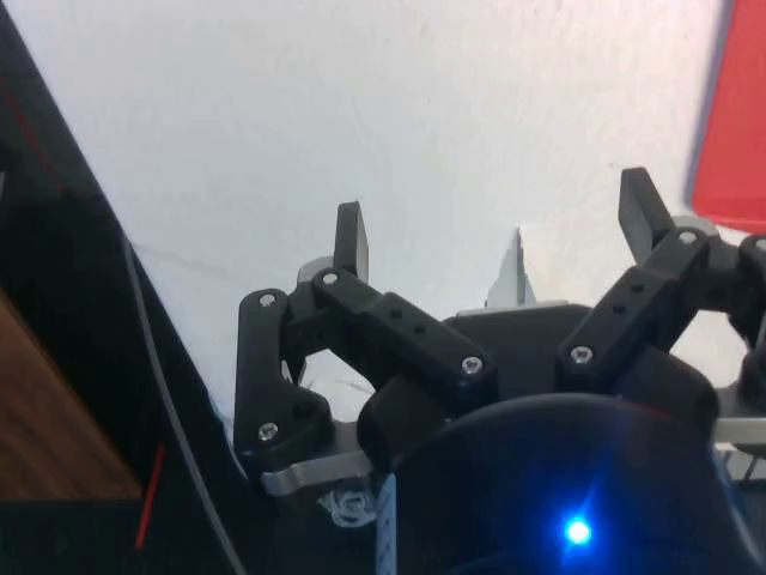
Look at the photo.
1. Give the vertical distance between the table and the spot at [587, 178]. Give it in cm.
0.0 cm
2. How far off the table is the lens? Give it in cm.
51.2 cm
